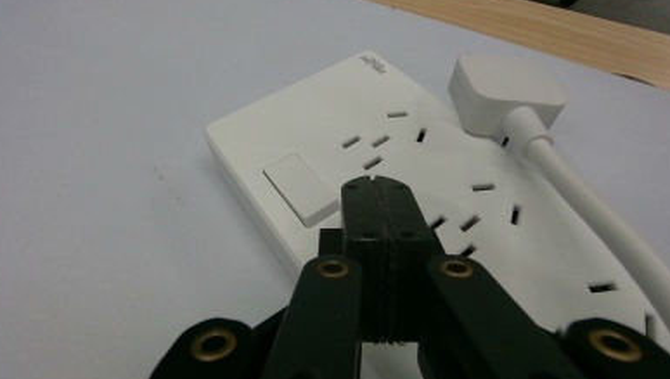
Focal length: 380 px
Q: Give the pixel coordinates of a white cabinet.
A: not found
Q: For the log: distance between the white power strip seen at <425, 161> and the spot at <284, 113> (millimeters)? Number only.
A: 58
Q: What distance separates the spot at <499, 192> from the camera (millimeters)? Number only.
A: 125
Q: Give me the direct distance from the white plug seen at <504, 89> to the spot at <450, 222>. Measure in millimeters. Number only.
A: 54
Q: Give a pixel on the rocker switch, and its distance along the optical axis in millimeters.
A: <300, 187>, 127 millimeters
